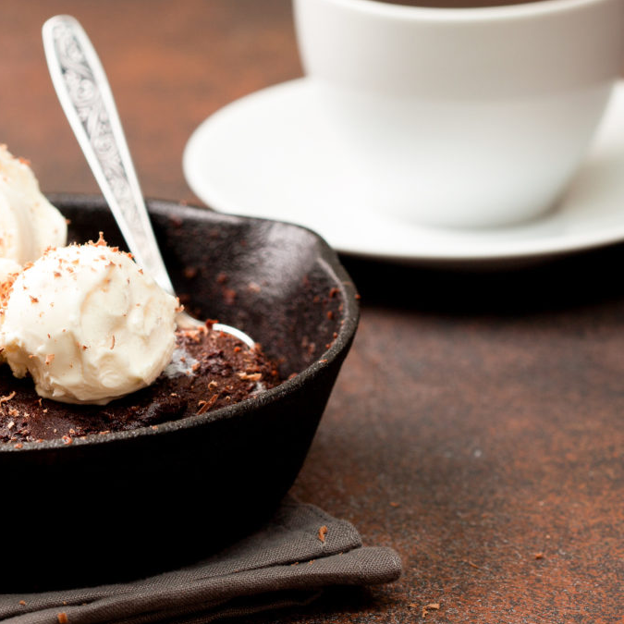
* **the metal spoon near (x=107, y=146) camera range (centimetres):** 47.9
